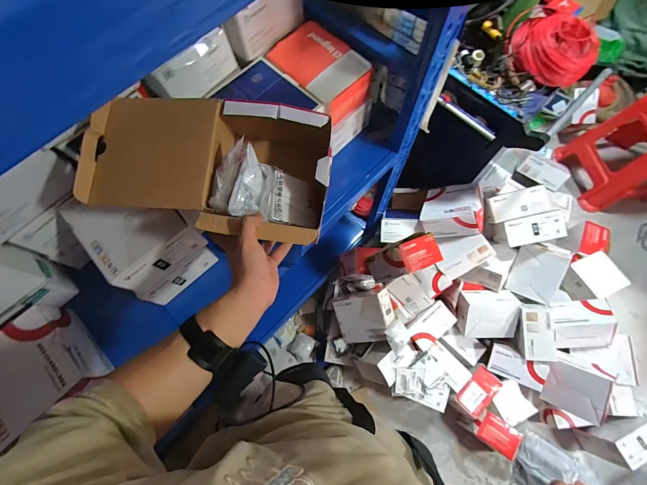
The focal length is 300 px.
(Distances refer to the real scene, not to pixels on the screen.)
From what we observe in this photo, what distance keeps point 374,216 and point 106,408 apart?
101.8 cm

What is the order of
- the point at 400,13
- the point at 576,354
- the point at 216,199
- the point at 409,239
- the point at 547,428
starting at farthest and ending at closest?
1. the point at 547,428
2. the point at 576,354
3. the point at 409,239
4. the point at 400,13
5. the point at 216,199

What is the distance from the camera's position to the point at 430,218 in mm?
1154

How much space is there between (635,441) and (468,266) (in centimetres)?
88.2

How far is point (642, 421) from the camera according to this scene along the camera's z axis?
3.844ft

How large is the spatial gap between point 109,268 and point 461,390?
1.28 m

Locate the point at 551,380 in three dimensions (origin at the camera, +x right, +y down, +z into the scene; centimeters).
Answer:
(89.8, 54.4, 120.3)

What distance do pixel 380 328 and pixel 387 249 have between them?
1.114 ft

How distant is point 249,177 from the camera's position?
438 millimetres

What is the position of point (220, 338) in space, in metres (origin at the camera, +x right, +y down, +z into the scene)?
(-0.125, 0.117, 0.372)

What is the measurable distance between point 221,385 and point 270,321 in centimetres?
92.6

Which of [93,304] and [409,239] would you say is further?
[409,239]

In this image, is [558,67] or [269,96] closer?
[269,96]

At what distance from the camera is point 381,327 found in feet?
3.81

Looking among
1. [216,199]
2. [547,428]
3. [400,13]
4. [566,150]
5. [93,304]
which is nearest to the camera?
[216,199]

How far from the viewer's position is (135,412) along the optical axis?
315mm

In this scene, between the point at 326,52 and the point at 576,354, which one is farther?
the point at 576,354

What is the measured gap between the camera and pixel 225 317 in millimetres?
380

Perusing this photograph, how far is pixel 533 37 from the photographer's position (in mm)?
850

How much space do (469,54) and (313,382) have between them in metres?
1.01

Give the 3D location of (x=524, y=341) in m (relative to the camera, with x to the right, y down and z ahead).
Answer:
(0.756, 0.374, 1.147)

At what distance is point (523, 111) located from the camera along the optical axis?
0.89 m

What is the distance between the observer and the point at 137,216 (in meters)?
0.53
